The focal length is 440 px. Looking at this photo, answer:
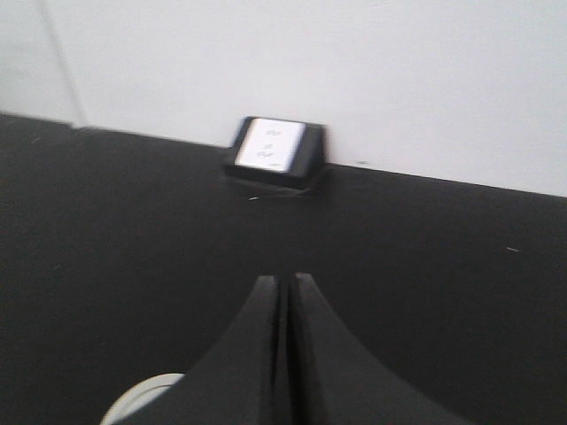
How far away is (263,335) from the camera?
0.283 ft

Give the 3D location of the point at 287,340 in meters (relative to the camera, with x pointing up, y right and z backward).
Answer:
(-0.036, 0.001, -0.111)

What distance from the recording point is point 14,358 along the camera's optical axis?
482mm

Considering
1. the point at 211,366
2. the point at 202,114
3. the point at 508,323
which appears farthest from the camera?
the point at 202,114

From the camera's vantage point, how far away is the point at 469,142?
0.603 meters

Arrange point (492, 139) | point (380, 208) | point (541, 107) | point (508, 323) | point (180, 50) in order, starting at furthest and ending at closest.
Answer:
point (180, 50) → point (380, 208) → point (492, 139) → point (541, 107) → point (508, 323)

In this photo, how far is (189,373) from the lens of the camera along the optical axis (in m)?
0.077

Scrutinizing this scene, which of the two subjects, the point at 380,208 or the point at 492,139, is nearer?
the point at 492,139

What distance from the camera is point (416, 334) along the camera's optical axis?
0.453 m

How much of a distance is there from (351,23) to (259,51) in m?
0.156

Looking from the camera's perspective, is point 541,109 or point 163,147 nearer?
point 541,109

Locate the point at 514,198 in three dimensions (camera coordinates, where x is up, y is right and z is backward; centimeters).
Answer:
(0.0, 32.2, -62.3)

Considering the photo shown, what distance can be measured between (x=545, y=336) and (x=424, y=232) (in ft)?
0.627

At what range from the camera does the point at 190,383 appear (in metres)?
0.071

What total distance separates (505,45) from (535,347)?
33.5cm

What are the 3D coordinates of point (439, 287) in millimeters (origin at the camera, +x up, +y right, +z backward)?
(-101, 177, -504)

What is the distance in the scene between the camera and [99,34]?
2.668 ft

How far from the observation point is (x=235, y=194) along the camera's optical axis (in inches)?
28.46

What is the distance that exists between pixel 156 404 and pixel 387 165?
0.645 meters

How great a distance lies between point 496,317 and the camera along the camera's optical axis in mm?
461

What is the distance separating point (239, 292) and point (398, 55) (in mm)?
368

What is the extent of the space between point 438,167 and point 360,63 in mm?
189
